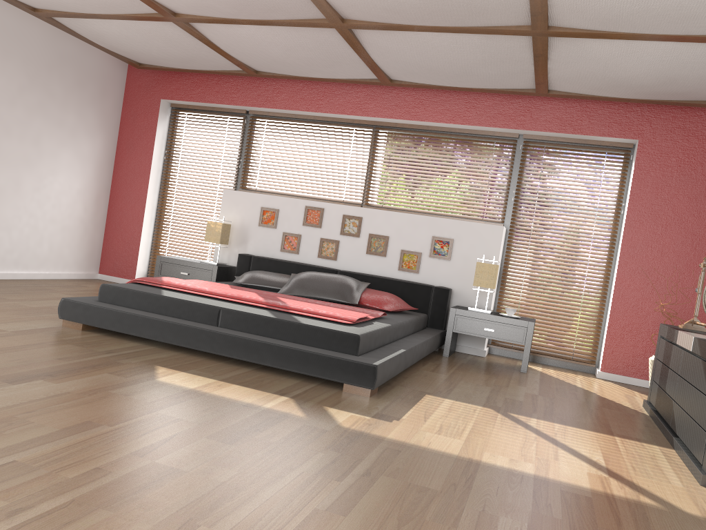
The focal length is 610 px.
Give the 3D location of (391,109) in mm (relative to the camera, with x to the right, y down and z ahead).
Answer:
(374, -1521, 5982)

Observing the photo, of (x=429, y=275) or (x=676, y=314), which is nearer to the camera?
(x=676, y=314)

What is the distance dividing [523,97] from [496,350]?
236 centimetres

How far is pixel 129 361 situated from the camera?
336 cm

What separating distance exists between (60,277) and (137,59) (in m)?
2.40

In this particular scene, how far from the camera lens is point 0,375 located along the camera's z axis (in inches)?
107

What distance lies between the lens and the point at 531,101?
5577mm

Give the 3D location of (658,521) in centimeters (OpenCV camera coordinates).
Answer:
(110, 92, 220)

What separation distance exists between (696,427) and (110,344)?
3244 mm

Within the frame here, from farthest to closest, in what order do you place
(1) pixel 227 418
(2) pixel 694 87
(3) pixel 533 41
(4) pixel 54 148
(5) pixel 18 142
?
(4) pixel 54 148, (5) pixel 18 142, (2) pixel 694 87, (3) pixel 533 41, (1) pixel 227 418

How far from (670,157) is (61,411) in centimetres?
501

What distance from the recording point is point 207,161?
678cm

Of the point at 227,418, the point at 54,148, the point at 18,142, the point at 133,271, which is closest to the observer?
the point at 227,418

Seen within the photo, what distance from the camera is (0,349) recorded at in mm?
3178

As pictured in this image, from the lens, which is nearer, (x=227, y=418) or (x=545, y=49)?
(x=227, y=418)

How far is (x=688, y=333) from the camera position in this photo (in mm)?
3514

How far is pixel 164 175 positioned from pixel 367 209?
2.58 metres

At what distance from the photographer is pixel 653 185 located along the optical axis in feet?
17.3

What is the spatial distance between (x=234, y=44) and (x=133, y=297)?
242 cm

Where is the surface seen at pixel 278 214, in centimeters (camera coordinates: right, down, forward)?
(-76, -51, 621)

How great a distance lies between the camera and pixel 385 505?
1.97 meters

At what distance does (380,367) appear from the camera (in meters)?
3.40

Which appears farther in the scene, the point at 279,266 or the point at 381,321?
the point at 279,266
